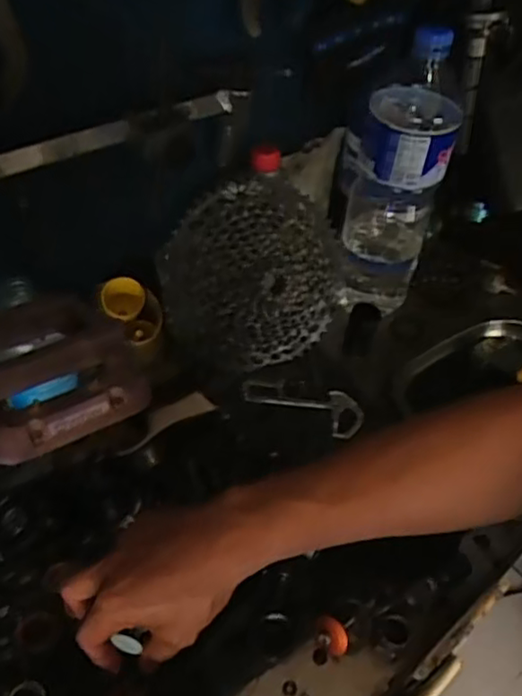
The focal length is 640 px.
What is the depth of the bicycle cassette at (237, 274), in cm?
65.0
